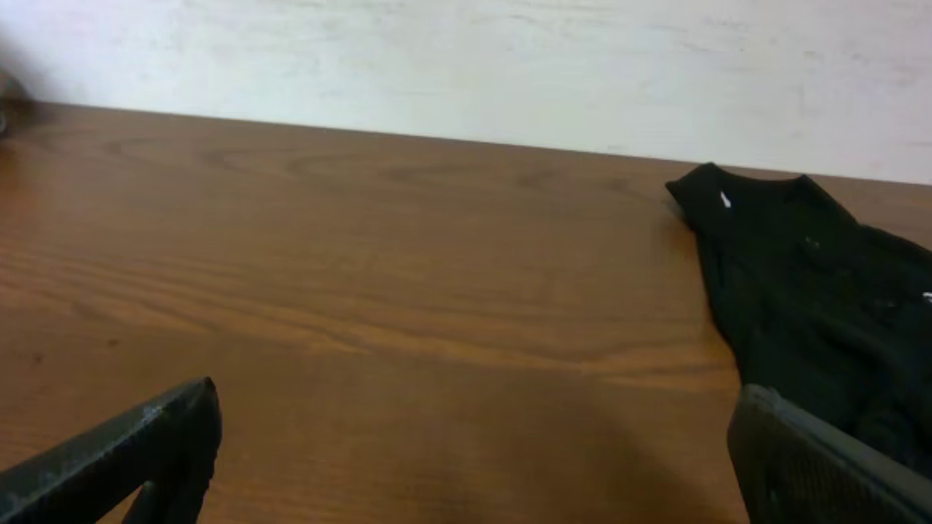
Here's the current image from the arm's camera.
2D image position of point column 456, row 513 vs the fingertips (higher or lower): Lower.
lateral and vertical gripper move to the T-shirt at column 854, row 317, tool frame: Right by 25.2 cm, then down by 12.2 cm.
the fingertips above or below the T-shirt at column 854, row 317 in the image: Below.
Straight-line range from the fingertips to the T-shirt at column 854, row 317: 35.5 cm.
